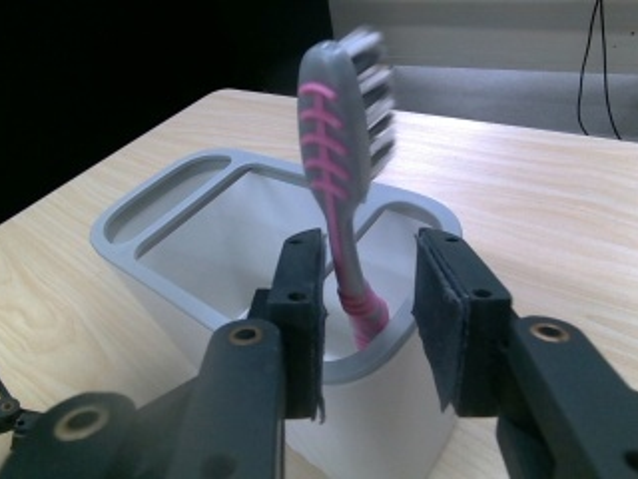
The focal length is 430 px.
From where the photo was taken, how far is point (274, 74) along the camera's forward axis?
4.291ft

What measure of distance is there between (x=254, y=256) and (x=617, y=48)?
1.32 m

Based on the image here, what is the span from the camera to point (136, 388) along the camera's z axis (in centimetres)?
26.2

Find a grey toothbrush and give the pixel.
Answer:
[339,128]

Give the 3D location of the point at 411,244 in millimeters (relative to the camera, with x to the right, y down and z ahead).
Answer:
(35, 2, 163)

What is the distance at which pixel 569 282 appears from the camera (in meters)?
0.24

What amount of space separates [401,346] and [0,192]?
1155 millimetres

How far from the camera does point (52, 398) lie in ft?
0.89

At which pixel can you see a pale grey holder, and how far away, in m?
(168, 188), 0.211 m

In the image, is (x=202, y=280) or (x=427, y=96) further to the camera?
(x=427, y=96)

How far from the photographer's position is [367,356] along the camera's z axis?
0.351 feet

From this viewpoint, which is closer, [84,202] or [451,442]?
[451,442]

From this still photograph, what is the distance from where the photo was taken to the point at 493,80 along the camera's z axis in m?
1.74

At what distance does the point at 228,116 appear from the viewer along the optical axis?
0.52 m

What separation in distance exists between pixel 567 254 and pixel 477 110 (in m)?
1.51

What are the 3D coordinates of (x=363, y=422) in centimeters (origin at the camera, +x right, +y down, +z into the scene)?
(1.1, 4.5, 10.5)

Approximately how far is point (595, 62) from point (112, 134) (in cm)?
131.4

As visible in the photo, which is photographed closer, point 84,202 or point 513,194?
point 513,194

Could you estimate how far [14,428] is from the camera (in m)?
0.21
